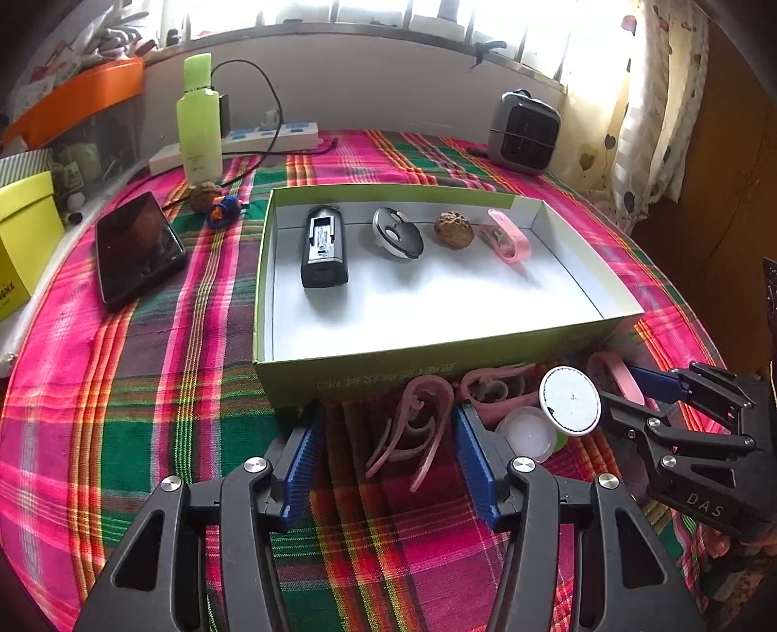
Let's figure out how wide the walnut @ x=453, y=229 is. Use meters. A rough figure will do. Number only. 0.03
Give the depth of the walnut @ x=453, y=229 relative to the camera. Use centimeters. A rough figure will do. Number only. 20
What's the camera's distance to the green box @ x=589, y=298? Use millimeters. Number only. 206
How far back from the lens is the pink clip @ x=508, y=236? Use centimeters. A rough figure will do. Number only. 21
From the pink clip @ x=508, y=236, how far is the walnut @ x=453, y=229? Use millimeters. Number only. 45
